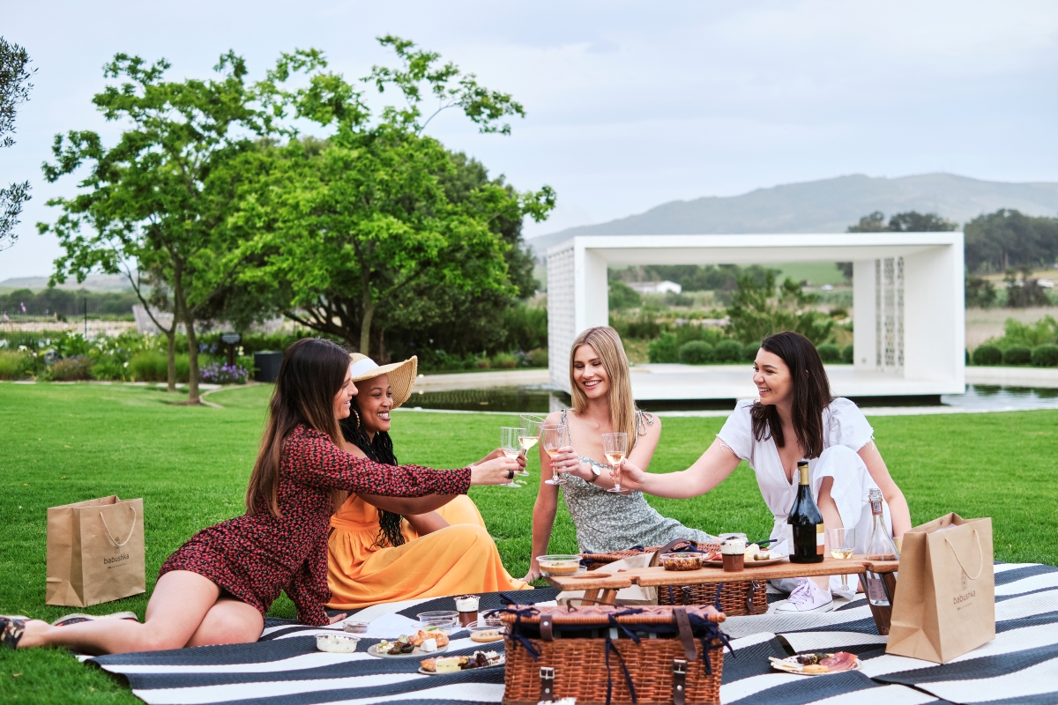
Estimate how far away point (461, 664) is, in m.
3.47
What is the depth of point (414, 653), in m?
3.70
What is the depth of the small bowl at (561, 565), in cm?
350.8
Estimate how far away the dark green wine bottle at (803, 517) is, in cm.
354.9
